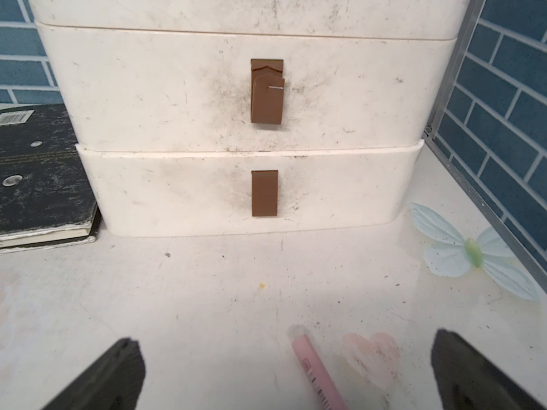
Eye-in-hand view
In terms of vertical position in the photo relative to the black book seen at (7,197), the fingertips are further down.
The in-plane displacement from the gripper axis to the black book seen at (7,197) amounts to 9 inches left and 2 inches down.
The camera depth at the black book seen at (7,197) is 10 inches.
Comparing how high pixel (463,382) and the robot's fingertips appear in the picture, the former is lower.
